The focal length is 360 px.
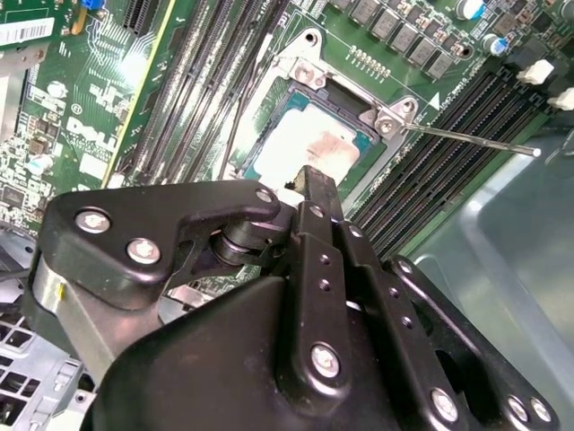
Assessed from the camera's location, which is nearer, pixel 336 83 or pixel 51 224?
pixel 51 224

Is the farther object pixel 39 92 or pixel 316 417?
pixel 39 92

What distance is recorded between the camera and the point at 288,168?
0.597 feet

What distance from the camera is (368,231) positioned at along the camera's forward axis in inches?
8.19

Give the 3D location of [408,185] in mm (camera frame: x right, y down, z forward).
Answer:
(66, -15, 191)

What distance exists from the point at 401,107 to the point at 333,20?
51 millimetres

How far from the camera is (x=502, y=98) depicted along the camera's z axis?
0.167 m

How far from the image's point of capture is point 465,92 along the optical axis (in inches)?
6.55

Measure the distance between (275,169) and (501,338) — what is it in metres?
0.126

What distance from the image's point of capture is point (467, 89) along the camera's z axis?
6.52 inches

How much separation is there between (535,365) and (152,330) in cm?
13.8

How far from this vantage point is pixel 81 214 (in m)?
0.072

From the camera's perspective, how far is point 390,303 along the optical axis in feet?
0.302

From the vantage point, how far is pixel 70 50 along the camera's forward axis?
0.530 ft

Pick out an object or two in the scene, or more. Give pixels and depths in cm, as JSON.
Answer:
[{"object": "thin lever", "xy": [466, 138], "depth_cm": 13.0}, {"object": "socket", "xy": [300, 73], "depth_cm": 15.9}]

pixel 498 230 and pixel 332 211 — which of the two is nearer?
pixel 332 211

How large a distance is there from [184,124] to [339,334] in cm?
13.9

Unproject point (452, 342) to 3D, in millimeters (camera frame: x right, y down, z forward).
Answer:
(49, 38, 103)
